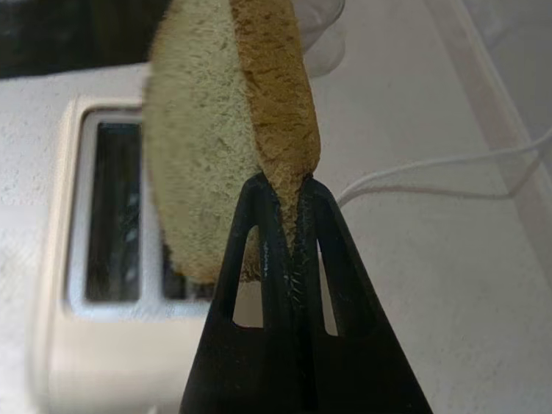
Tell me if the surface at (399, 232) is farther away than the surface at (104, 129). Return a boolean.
true
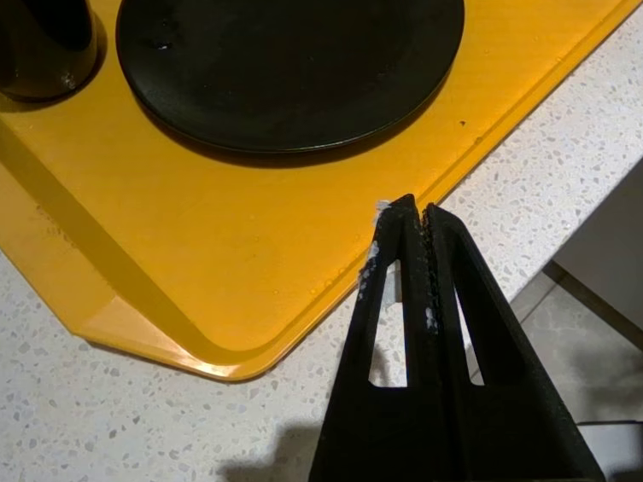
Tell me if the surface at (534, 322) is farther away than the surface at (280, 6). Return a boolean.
true
